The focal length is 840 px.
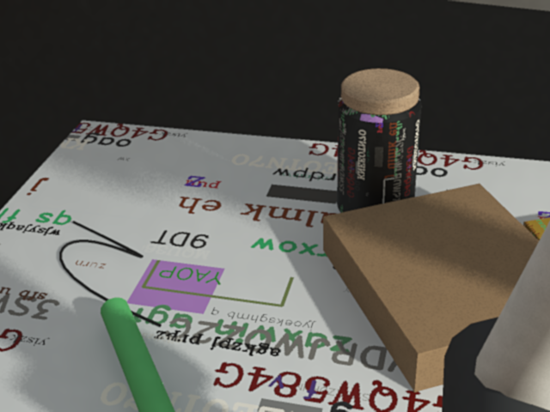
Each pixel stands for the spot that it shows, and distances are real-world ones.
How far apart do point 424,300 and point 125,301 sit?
0.833 feet

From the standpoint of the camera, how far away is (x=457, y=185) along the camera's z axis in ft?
2.956

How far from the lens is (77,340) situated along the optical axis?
2.350 ft

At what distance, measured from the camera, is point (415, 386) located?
0.651 m

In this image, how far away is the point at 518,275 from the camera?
2.318 feet

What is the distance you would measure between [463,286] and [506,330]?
314 mm

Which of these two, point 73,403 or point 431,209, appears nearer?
point 73,403

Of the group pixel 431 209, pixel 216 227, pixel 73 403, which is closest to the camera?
pixel 73 403

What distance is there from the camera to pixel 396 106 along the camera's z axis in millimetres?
767

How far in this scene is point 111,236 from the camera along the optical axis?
843mm

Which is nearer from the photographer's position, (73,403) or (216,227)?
(73,403)

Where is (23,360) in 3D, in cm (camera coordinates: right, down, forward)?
(-20.9, 12.9, 69.8)

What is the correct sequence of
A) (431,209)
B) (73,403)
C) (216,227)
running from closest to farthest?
1. (73,403)
2. (431,209)
3. (216,227)

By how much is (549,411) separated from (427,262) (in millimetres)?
341

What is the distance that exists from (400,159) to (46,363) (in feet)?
1.206

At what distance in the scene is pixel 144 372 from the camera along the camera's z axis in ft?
2.118

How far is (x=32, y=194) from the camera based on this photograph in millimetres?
914

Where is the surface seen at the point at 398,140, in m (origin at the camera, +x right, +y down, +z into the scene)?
(0.114, -0.061, 0.784)

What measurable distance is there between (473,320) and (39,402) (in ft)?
1.135

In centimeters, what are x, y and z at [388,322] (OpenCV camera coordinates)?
(9.1, 9.4, 67.9)

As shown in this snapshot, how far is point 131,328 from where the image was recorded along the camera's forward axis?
2.266ft

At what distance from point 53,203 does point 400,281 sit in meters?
0.397

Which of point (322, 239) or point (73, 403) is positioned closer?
point (73, 403)
